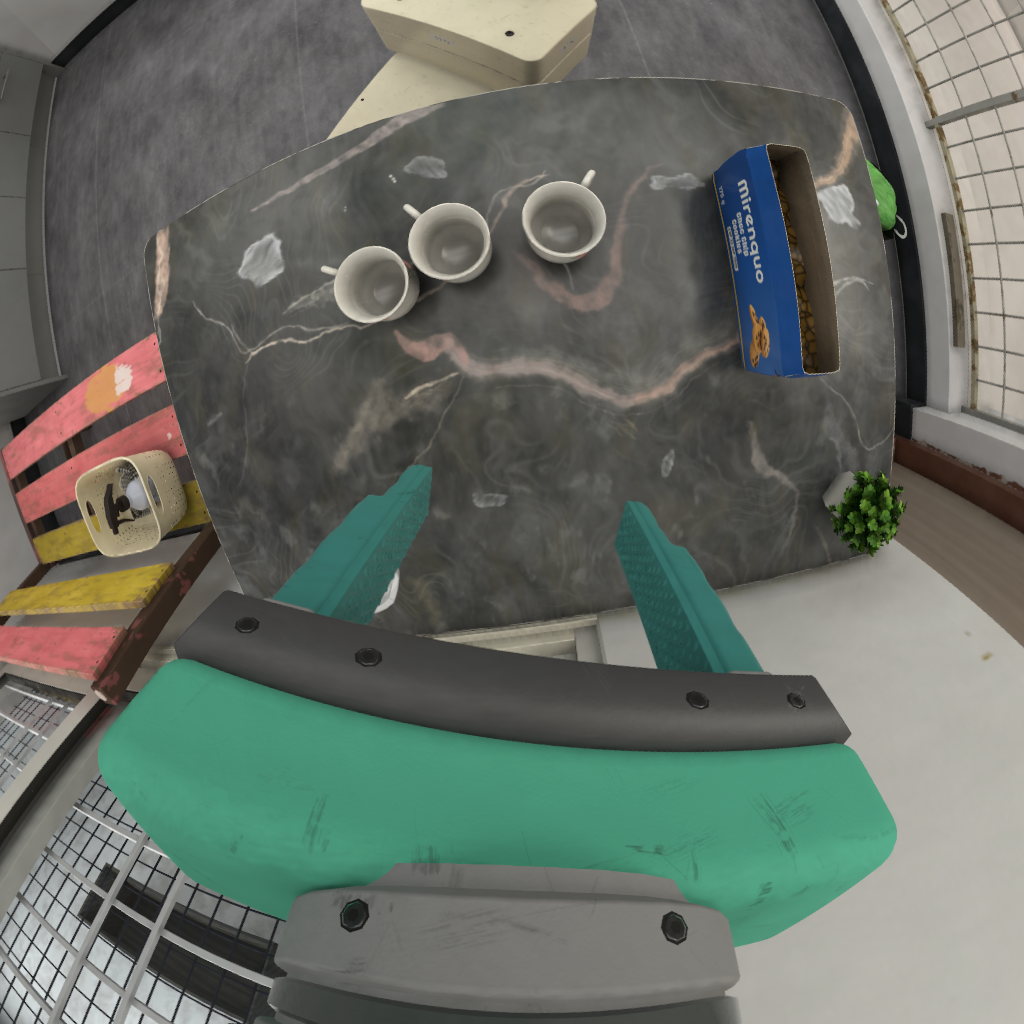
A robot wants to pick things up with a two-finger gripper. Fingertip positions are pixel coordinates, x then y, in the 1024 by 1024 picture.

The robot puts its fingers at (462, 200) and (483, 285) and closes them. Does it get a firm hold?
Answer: Yes

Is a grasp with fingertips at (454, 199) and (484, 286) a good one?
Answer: Yes

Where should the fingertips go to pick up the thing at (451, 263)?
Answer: [[404, 225], [498, 225]]

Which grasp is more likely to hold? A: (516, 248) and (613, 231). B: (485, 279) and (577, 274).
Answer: A

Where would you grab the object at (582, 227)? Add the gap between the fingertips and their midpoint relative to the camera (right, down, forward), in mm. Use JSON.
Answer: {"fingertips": [[513, 211], [611, 235]], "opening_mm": 90, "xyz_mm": [45, -256, 336]}

